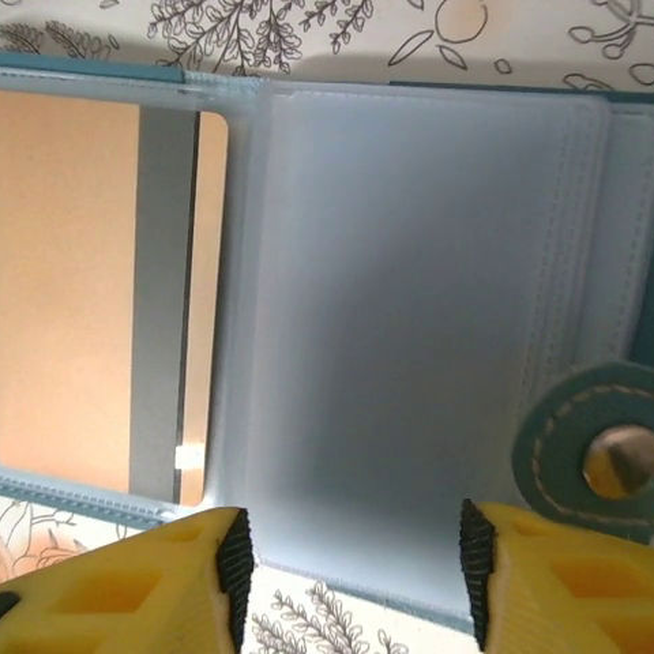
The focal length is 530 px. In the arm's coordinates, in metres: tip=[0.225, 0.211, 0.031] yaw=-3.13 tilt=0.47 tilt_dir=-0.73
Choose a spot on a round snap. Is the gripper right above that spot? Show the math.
Round snap: pixel (626, 457)
Spot straight below the gripper: (374, 504)
Gap right in the image ≈ 0.042 m
Gap up in the image ≈ 0.017 m
Image right, in the arm's axes = (cos(yaw), sin(yaw)) = (cos(-3.13), sin(-3.13)) = (-1.000, -0.012)
Image up, in the arm's axes = (-sin(yaw), cos(yaw)) = (0.012, -1.000)
Move = gap right · image right + gap up · image up = 0.042 · (-1.000, -0.012) + 0.017 · (0.012, -1.000) = (-0.042, -0.018) m
Goal = tip + move = (0.225, 0.211) + (-0.042, -0.018) = (0.183, 0.193) m
Distance to move = √((-0.042)² + (-0.018)²) = 0.046 m
Lined up (within 0.02 m)? 0.046 ≥ 0.02, so no
